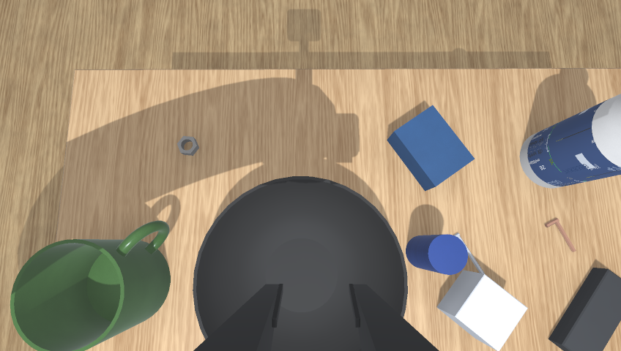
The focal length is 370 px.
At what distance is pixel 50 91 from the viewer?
1.08m

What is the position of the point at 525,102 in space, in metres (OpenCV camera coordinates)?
(0.253, -0.086, 0.431)

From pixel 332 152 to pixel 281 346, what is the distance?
210 millimetres

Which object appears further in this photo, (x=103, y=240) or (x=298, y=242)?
(x=298, y=242)

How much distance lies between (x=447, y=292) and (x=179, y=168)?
1.060 feet

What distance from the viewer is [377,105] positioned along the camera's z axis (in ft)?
1.40

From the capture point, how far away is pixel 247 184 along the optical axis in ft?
1.34

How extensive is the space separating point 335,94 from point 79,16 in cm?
108.8

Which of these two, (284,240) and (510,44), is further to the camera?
(510,44)

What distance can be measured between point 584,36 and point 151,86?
1299 mm

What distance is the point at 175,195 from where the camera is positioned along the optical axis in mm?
405

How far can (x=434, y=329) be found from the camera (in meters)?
0.39

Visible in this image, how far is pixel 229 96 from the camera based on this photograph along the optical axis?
42.6 centimetres

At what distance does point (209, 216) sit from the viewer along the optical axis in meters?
0.40

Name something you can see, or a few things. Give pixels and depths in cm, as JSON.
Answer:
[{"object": "block", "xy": [430, 148], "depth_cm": 38.4}, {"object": "cube", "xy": [482, 308], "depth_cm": 34.2}, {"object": "bowl", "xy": [302, 255], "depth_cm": 39.2}, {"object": "mug", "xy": [87, 289], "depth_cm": 38.2}, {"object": "hex key", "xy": [471, 256], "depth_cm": 39.5}, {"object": "bottle", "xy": [576, 148], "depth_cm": 33.2}]

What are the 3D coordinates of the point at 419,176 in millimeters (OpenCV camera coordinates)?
(119, 1, 398)

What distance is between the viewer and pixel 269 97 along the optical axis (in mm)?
427

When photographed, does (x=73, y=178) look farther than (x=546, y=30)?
No
